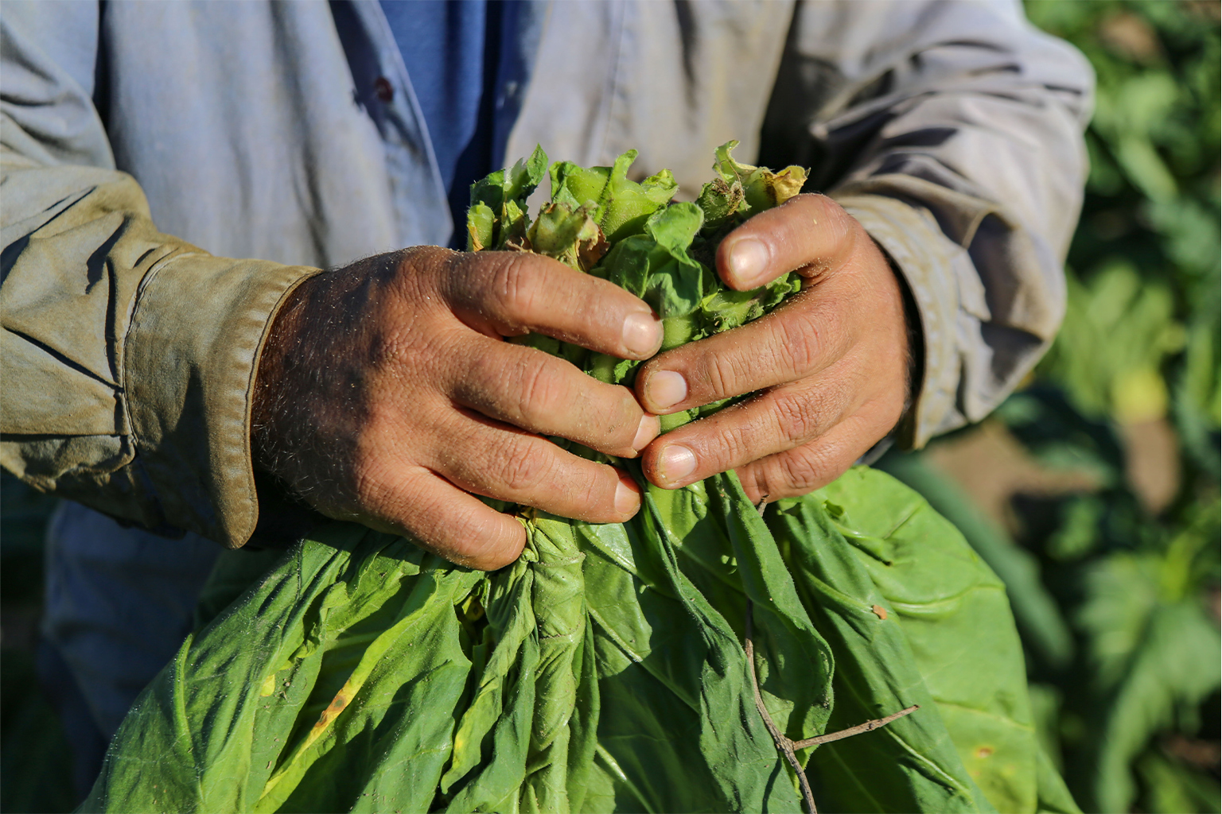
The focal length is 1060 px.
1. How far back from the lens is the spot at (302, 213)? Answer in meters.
0.560 meters
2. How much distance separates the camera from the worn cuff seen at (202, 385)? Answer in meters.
0.437 meters
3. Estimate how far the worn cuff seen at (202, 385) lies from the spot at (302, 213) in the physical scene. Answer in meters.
0.155 meters
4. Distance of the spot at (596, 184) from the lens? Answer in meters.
0.422 meters
